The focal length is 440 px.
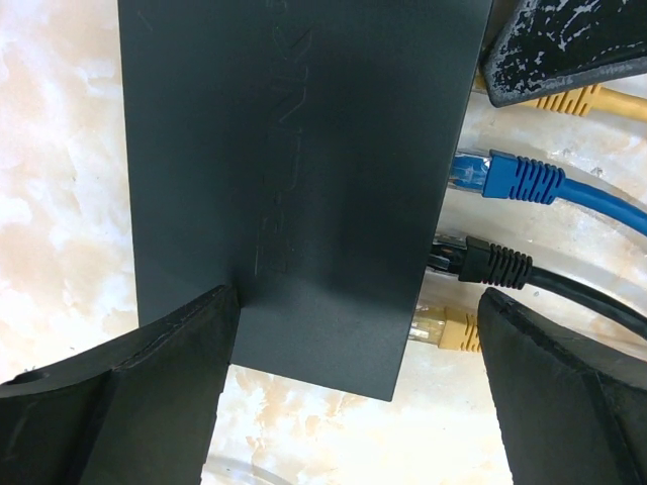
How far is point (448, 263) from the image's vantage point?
5.42 inches

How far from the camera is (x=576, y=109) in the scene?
116 mm

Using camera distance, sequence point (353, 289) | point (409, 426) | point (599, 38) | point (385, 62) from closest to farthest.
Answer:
point (599, 38) < point (385, 62) < point (353, 289) < point (409, 426)

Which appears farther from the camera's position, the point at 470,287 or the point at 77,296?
the point at 77,296

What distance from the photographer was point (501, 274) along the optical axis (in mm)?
141

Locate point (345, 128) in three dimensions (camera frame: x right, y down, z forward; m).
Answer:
(0.006, -0.032, 0.122)

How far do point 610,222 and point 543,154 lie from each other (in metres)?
0.033

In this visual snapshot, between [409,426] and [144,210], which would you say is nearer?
[144,210]

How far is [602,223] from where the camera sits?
139 millimetres

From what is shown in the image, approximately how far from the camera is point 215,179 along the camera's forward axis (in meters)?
0.137

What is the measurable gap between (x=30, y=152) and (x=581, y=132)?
7.99 inches

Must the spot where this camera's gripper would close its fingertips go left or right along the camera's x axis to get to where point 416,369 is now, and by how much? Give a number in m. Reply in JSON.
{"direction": "right", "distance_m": 0.028}

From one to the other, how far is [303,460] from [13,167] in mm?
184

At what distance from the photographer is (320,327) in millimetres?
151

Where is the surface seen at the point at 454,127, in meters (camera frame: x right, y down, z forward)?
(0.035, -0.031, 0.115)

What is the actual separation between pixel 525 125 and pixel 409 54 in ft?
0.160

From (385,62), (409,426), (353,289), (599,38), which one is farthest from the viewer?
(409,426)

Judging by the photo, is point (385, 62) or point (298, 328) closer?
point (385, 62)

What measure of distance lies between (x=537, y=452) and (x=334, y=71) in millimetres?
107

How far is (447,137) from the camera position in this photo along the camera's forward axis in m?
0.117

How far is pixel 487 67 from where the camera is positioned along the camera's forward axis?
0.111m

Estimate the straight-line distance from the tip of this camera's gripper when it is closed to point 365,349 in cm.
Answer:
1.8

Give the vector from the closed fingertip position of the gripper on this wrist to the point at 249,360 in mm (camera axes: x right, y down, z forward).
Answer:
(-38, 24, 15)

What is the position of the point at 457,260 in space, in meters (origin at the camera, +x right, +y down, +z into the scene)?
(0.044, 0.006, 0.140)

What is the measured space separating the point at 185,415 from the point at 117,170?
0.351ft

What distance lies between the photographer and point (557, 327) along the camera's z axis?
0.335 feet

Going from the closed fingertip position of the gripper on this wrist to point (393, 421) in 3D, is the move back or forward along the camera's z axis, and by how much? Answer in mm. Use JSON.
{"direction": "forward", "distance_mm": 46}
